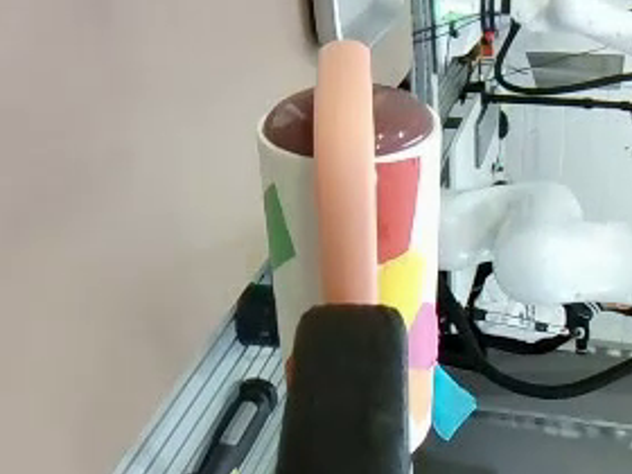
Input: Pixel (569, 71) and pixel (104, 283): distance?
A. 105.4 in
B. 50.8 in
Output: A
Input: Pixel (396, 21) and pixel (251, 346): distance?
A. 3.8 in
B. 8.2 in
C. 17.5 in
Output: C
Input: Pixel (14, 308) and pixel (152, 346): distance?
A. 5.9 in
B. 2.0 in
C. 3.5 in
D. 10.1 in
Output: A
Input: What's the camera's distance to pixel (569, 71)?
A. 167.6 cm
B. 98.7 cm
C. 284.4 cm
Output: C
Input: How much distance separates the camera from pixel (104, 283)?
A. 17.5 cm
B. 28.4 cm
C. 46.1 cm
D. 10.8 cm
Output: C
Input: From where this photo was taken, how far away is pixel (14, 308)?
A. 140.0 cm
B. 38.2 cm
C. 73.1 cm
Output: B
